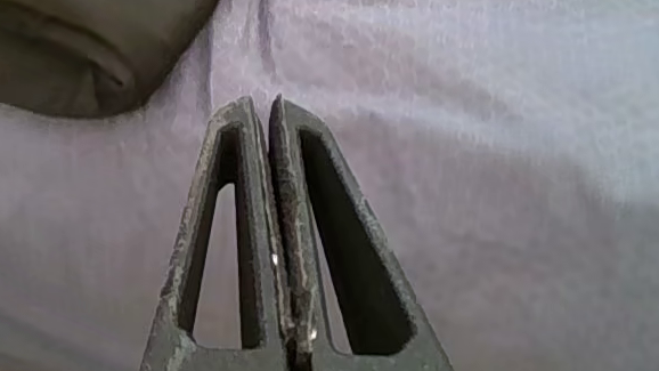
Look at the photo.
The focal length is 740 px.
> Guess how far the spot at pixel (413, 239) is from the lens.
A. 0.060 meters B. 0.286 meters C. 0.131 meters
B. 0.286 meters
> Does the spot at pixel (432, 87) fall at a range of less than 0.2 meters from the camera?
A. No B. Yes
A. No
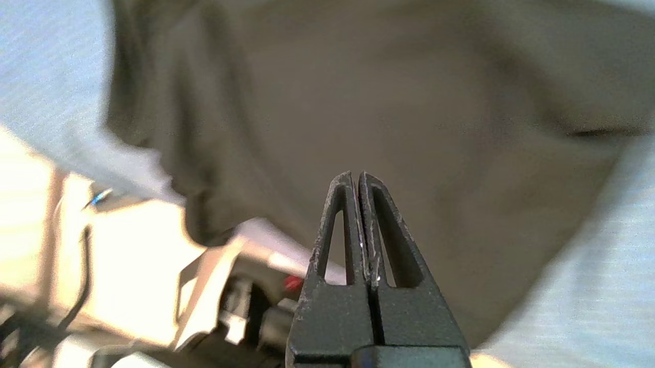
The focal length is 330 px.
> Guess how far the spot at pixel (584, 129) is from the lens.
A. 0.410 meters B. 0.262 meters C. 0.167 meters
C. 0.167 meters
> Does the dark fabric at (410, 91) fall at a range of less than 0.08 meters from the camera?
A. Yes B. No
B. No
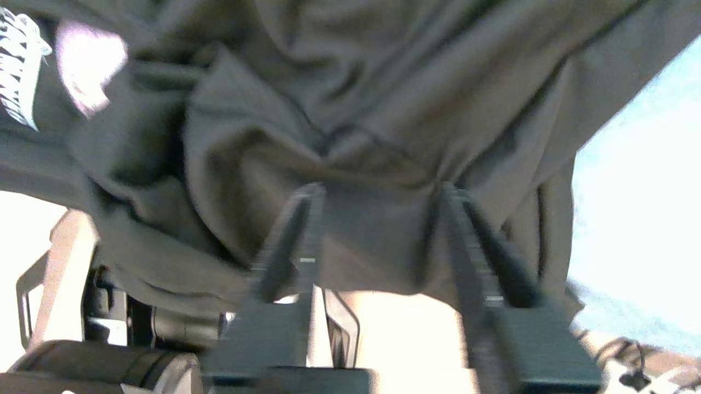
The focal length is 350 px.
> Guess how far the garment at (356, 110) is from the lens.
A. 0.309 meters B. 0.146 meters C. 0.069 meters D. 0.033 meters
B. 0.146 meters
> Does the spot at pixel (395, 110) fall at a range of less than 0.09 meters from the camera?
A. Yes B. No
B. No
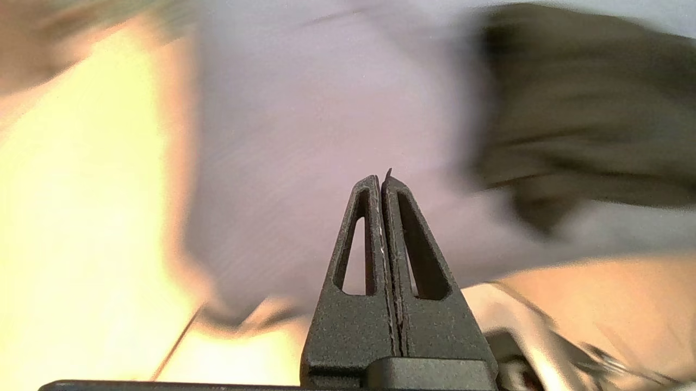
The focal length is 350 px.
> Guess how far the shirt at (588, 108) is from the lens.
A. 0.252 meters B. 0.387 meters C. 0.163 meters
B. 0.387 meters
> Does the spot at pixel (475, 27) fall at a range of less than 0.23 meters from the camera?
A. No B. Yes
A. No
